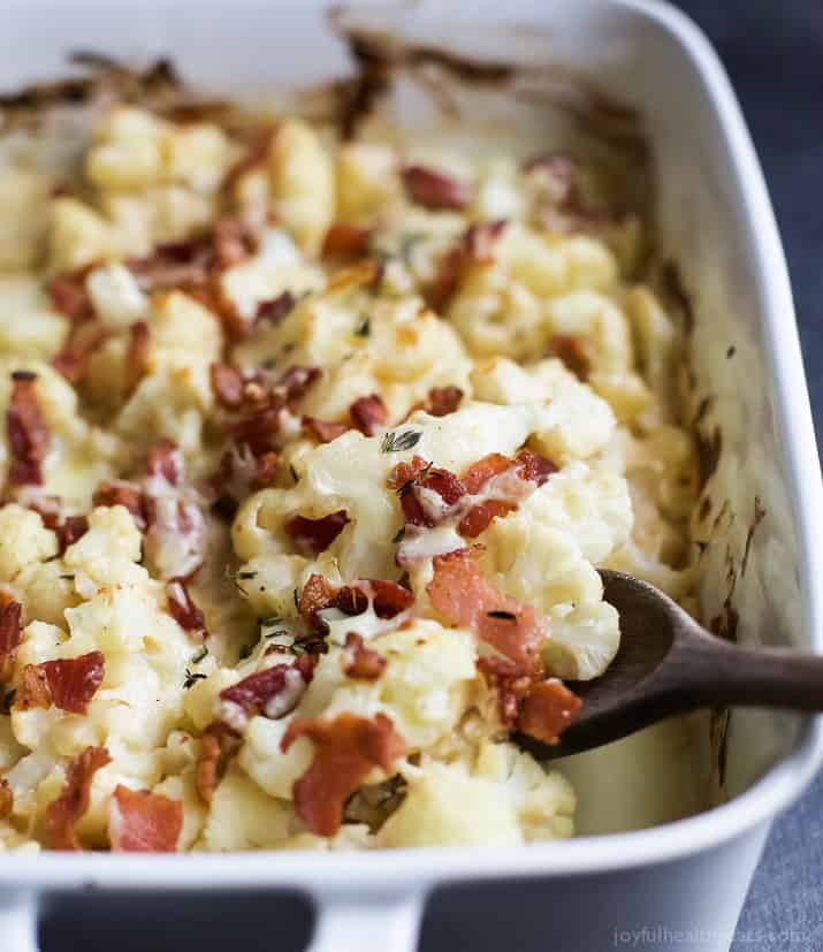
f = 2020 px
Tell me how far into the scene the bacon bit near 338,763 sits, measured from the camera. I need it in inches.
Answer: 15.4
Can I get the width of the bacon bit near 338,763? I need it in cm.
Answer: 1.8
